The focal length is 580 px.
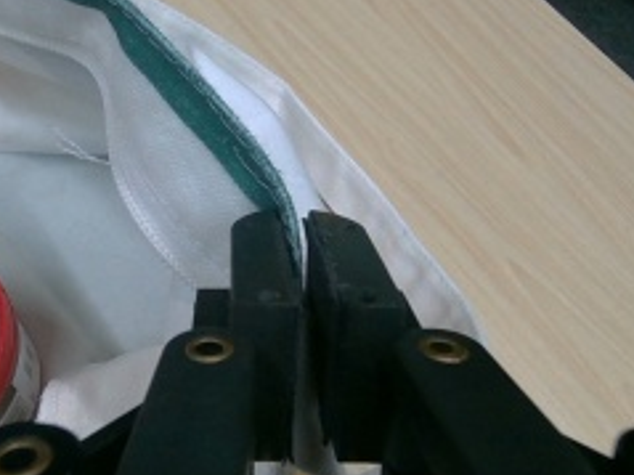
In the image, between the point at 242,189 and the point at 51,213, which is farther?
the point at 51,213

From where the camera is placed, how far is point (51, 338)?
214 mm

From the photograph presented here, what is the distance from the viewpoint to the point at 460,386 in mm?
67

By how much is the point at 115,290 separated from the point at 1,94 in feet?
0.317

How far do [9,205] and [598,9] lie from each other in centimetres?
159.9

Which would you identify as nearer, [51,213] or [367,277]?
[367,277]

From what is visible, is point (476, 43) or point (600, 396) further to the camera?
point (476, 43)

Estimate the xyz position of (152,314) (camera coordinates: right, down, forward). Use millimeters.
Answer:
(-67, 31, 229)

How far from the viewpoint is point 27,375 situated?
0.564ft

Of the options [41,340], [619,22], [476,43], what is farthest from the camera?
[619,22]

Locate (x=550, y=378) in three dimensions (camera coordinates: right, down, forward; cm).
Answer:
(10.3, 6.3, 27.3)

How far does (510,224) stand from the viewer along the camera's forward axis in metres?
0.305

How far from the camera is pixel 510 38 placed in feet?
1.205

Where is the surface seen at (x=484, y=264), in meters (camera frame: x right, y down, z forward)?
(0.079, 0.013, 0.289)

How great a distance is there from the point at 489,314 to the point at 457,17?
0.191 m

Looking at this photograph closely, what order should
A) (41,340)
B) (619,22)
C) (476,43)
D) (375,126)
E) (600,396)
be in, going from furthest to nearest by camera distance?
(619,22) → (476,43) → (375,126) → (600,396) → (41,340)

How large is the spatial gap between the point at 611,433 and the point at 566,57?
0.735 feet

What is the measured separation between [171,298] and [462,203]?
0.155 m

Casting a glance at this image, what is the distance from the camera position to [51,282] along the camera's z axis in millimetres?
223

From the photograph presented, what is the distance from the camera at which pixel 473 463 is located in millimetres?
56

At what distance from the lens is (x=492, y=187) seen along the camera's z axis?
0.312 meters

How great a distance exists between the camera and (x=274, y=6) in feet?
1.069

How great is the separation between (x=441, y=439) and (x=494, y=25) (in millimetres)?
357
